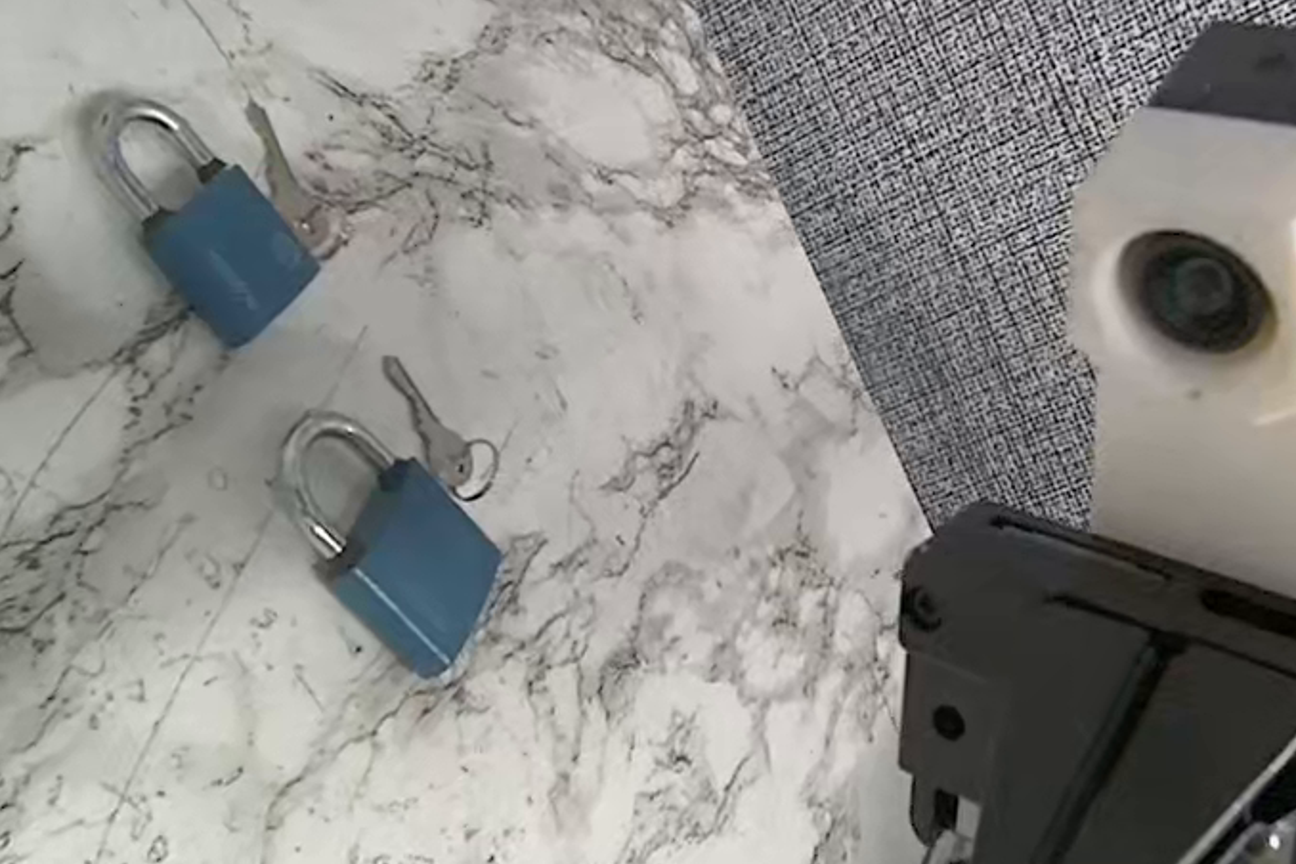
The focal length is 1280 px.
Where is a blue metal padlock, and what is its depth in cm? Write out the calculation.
Position in the image: (417, 568)
Endpoints: (333, 588), (439, 480)
Span in pixels = √((439 − 333)² + (588 − 480)²) = 151 px
Real span ≈ 4.1 cm
Distance = focal length × real span ÷ span in pixels = 1280 × 4.1 ÷ 151 = 34.8 cm
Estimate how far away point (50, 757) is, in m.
0.264
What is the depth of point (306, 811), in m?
0.311
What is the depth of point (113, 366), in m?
0.306
